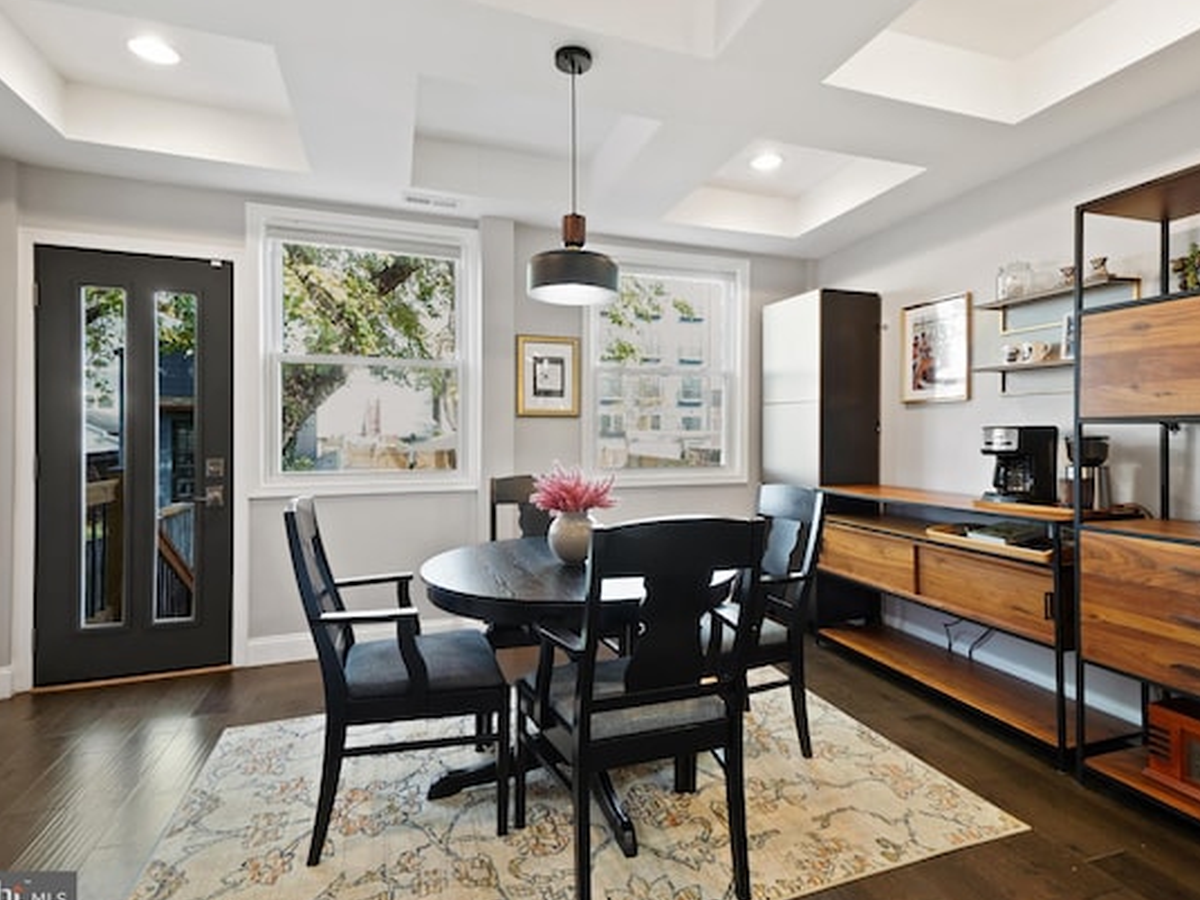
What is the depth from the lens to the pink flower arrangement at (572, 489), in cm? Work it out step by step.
Edge pixels: (533, 483), (613, 504)
Real size parallel to the image plane ≈ 30.6 cm
Size in pixels = √((613 - 533)² + (504 - 483)²) = 83 px
Focal length ≈ 690 px
Depth = focal length × real size / size in pixels = 690 × 30.6 / 83 = 254.4 cm
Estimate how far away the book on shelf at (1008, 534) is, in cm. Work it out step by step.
Edge pixels: (966, 530), (1051, 540)
Real size parallel to the image plane ≈ 35.6 cm
Size in pixels = √((1051 - 966)² + (540 - 530)²) = 86 px
Depth = focal length × real size / size in pixels = 690 × 35.6 / 86 = 285.6 cm
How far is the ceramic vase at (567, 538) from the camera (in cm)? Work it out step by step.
Edge pixels: (569, 512), (569, 565)
Real size parallel to the image plane ≈ 19.8 cm
Size in pixels = 565 - 512 = 53 px
Depth = focal length × real size / size in pixels = 690 × 19.8 / 53 = 257.8 cm
